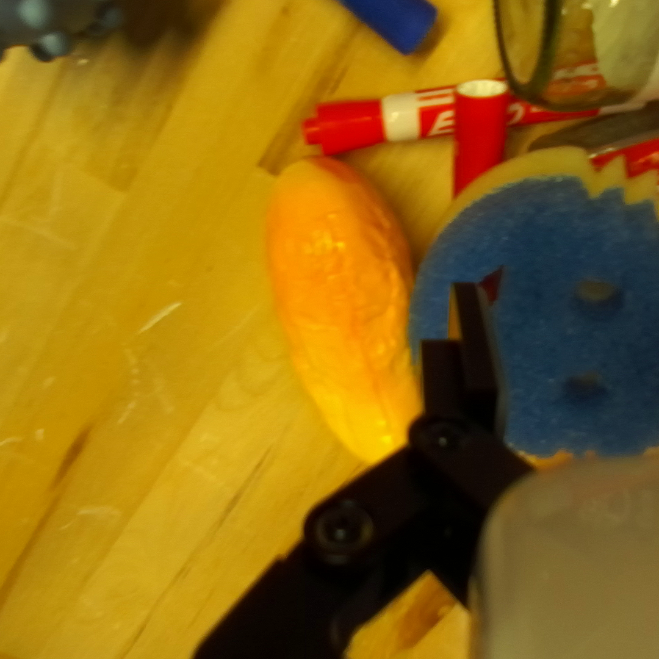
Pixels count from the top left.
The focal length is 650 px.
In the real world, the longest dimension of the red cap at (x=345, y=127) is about 27 millimetres.
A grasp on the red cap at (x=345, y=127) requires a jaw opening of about 16 millimetres.
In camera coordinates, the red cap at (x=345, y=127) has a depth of 222 millimetres.
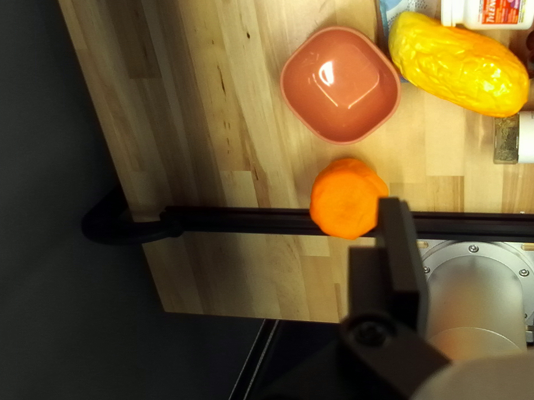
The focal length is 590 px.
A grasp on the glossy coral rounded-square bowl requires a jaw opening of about 92 millimetres.
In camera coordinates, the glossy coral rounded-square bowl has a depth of 514 millimetres.
